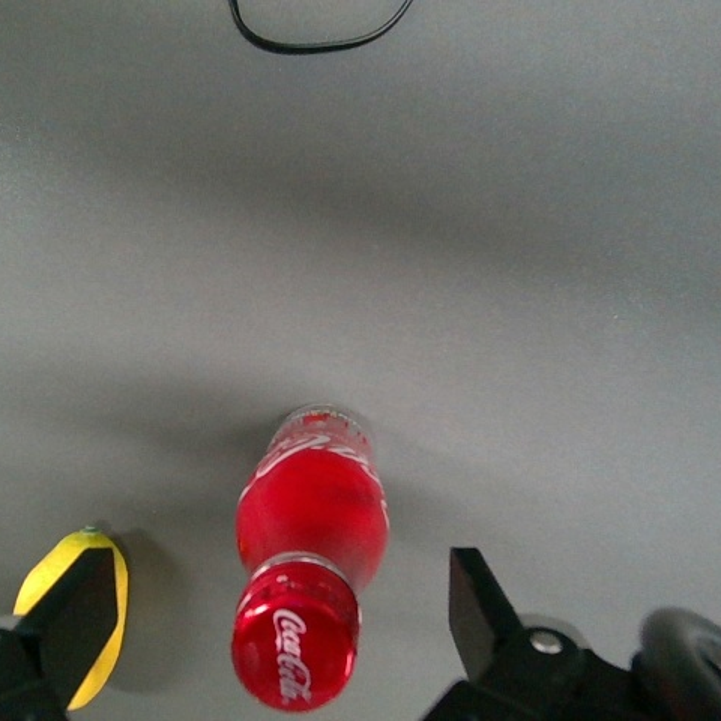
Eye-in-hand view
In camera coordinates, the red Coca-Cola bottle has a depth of 0.16 metres.
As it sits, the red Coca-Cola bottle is 0.19 metres tall.
